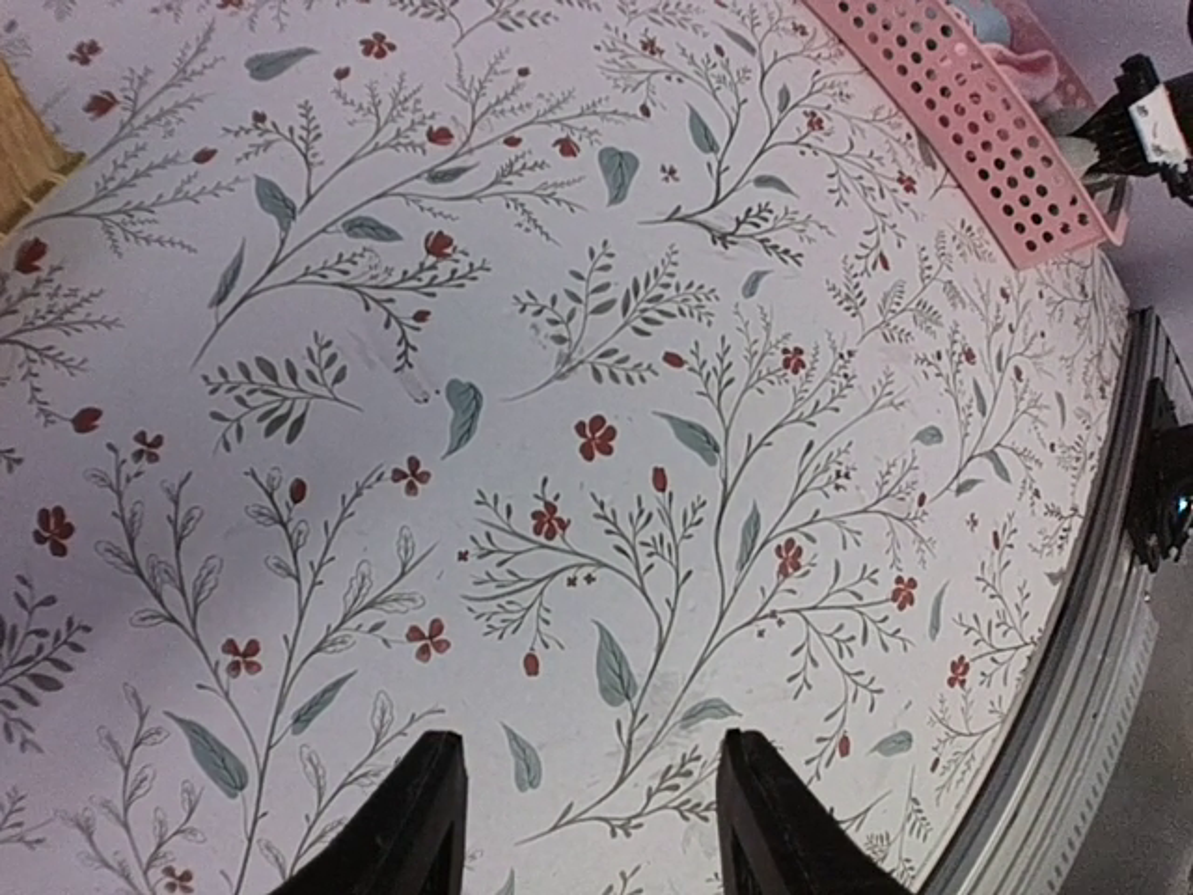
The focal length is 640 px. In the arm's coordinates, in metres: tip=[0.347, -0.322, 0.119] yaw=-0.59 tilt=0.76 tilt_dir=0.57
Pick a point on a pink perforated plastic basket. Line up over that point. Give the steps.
Pink perforated plastic basket: at (914, 45)
Going straight down, the gripper lands at: (469, 673)
Error right in the picture ≈ 0.251 m
Error up in the picture ≈ 0.353 m
Picture right, in the arm's axes = (cos(yaw), sin(yaw)) = (cos(-0.59), sin(-0.59)) = (0.831, -0.556)
Picture up, in the arm's axes = (-sin(yaw), cos(yaw)) = (0.556, 0.831)
Move = error right × picture right + error up × picture up = 0.251 × (0.831, -0.556) + 0.353 × (0.556, 0.831) = (0.405, 0.154) m
Goal = tip + move = (0.347, -0.322) + (0.405, 0.154) = (0.752, -0.168) m
Distance to move = √(0.405² + 0.154²) = 0.433 m
Lined up before moving (within 0.02 m)? 0.433 ≥ 0.02, so no
